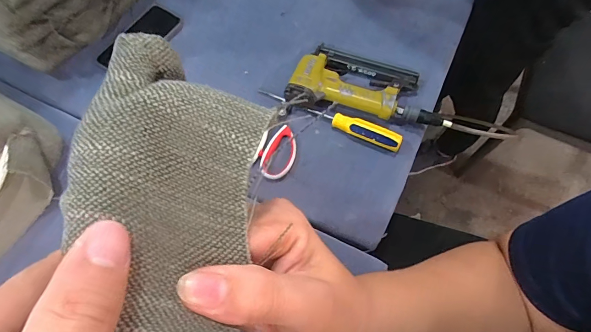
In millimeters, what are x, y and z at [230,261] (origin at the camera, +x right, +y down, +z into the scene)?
(-29, 44, 162)

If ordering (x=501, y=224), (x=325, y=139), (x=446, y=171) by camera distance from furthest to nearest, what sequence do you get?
(x=446, y=171) > (x=501, y=224) > (x=325, y=139)

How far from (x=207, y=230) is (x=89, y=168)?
2.13 inches

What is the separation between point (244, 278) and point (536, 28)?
29.57 inches

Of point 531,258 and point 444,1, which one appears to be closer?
point 531,258

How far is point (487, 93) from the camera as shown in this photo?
3.106ft

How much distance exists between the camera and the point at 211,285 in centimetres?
15.0

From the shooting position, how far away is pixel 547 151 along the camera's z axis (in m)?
1.391

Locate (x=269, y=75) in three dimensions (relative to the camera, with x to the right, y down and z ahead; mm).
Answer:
(-47, -161, 636)

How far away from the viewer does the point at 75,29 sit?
0.658 m

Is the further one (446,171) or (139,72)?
(446,171)

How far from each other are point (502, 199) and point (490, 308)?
3.983ft

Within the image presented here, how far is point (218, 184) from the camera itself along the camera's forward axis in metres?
0.160

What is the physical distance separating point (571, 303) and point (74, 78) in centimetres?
78.8

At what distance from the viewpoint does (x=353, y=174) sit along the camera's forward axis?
1.844 ft

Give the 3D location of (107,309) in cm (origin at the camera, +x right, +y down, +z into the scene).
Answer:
(-5.9, 4.5, 11.2)

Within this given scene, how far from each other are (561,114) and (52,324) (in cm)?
146.1

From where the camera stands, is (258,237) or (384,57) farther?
(384,57)

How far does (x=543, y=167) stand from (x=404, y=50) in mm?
1123

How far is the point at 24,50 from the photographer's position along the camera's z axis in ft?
1.923

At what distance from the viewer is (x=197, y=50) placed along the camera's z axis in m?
0.648

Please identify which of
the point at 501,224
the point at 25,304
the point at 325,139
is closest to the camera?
the point at 25,304

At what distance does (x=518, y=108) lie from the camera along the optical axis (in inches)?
46.66
